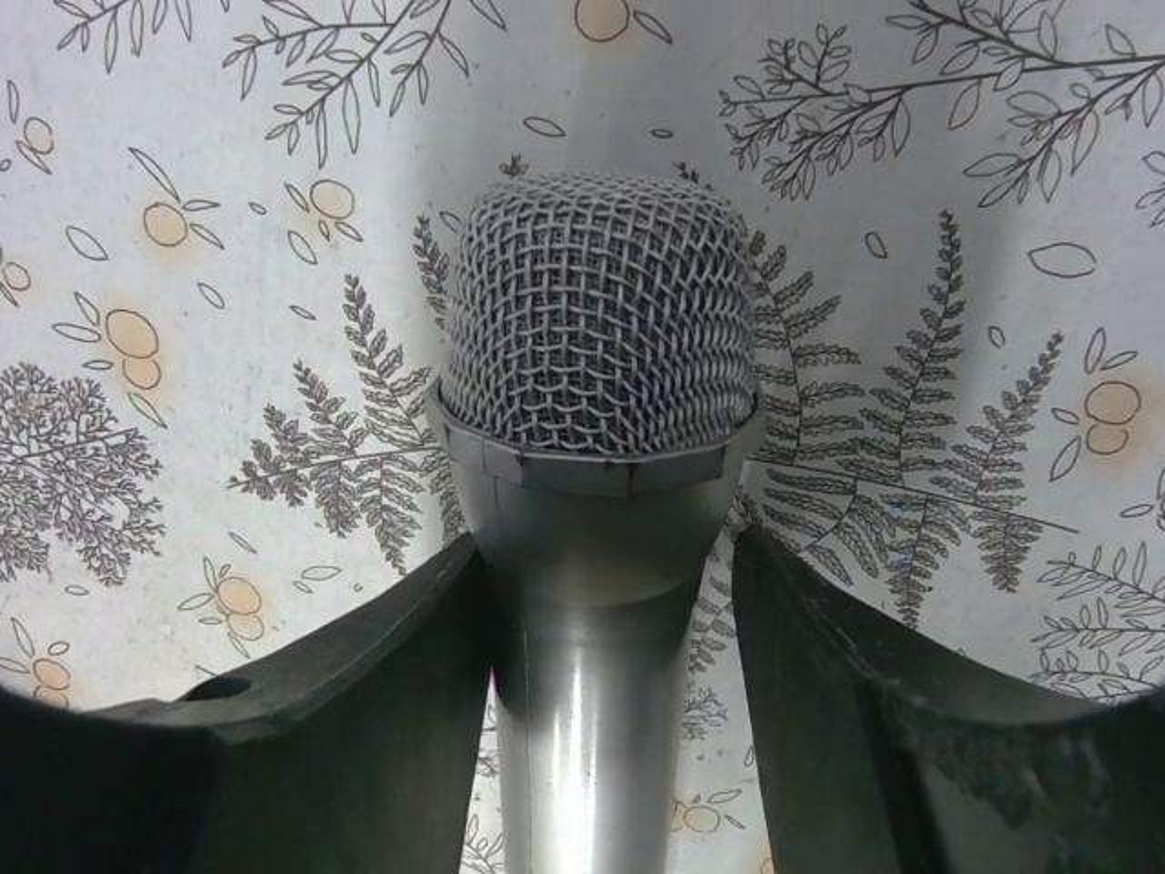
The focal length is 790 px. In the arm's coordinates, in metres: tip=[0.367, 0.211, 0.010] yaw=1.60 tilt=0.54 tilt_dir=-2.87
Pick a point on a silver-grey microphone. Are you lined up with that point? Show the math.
Silver-grey microphone: pixel (592, 392)
Going straight down, the gripper lands at: (614, 542)
Error right in the image ≈ 0.003 m
Error up in the image ≈ 0.041 m
Image right, in the arm's axes = (cos(yaw), sin(yaw)) = (cos(1.60), sin(1.60)) = (-0.029, 1.000)
Image up, in the arm's axes = (-sin(yaw), cos(yaw)) = (-1.000, -0.029)
Move = error right * image right + error up * image up = 0.003 * (-0.029, 1.000) + 0.041 * (-1.000, -0.029) = (-0.041, 0.002) m
New position = tip + move = (0.367, 0.211) + (-0.041, 0.002) = (0.326, 0.213) m
Length of the move = sqrt((-0.041)^2 + 0.002^2) = 0.041 m
Lined up (within 0.02 m)? 0.041 >= 0.02, so no
